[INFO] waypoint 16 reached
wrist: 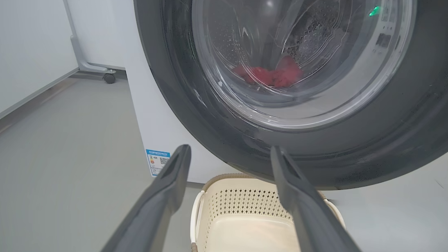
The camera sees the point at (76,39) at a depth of 0.873 metres.
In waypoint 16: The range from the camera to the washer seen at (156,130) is 0.470 metres.
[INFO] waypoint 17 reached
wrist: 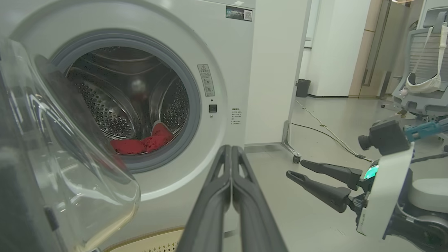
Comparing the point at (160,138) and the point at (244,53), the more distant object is the point at (160,138).
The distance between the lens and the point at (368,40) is 3.126 metres.
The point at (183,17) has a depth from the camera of 0.400 metres.
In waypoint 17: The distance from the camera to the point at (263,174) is 1.064 metres.
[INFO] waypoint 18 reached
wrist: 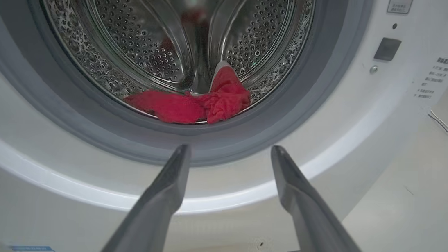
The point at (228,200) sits 0.284 metres from the camera.
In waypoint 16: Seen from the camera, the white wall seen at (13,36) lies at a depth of 0.641 metres.
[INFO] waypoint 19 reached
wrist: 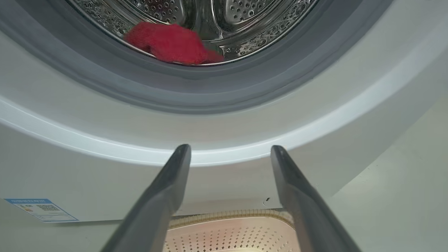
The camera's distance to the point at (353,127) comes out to 0.231 metres.
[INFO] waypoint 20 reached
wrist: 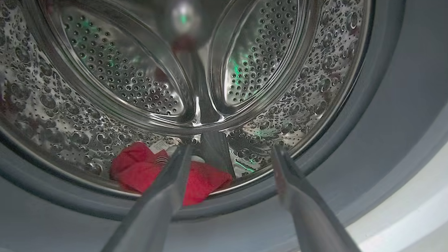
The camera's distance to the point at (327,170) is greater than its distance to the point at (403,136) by 0.049 metres.
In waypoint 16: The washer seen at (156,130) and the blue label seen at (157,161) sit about 0.110 metres from each other.
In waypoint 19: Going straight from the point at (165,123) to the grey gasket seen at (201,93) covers 0.058 metres.
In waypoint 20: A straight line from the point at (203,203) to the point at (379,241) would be 0.157 metres long.
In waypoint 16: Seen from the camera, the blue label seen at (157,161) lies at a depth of 0.541 metres.
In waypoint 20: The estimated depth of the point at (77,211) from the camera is 0.174 metres.
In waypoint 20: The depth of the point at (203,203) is 0.206 metres.
